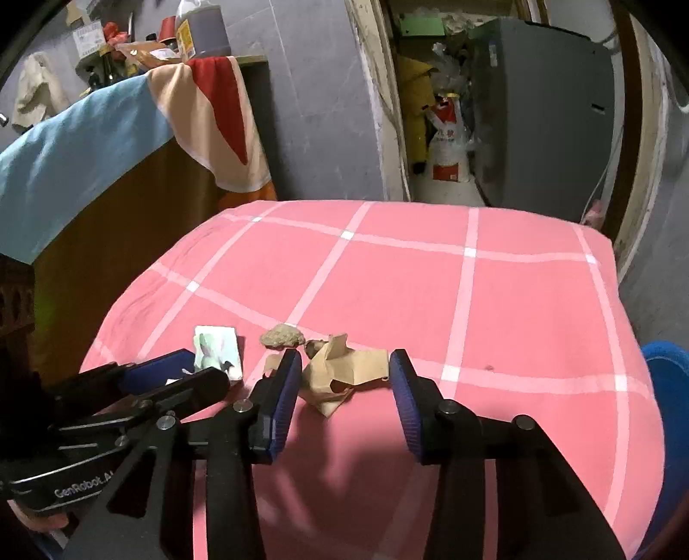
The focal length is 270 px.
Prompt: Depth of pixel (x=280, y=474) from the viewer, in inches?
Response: 4.0 in from the camera.

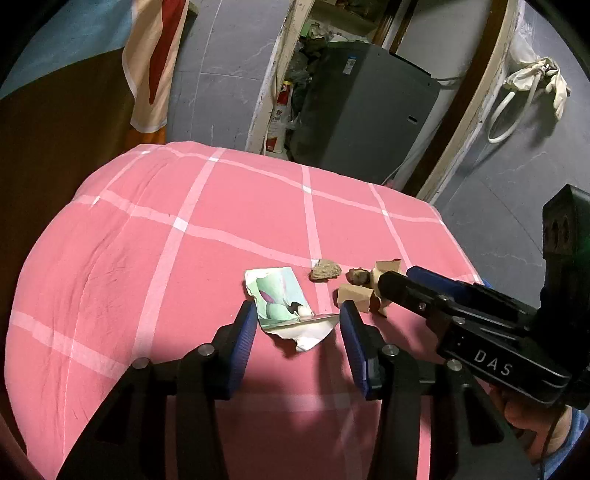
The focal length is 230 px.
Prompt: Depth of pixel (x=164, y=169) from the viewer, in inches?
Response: 6.7 in from the camera.

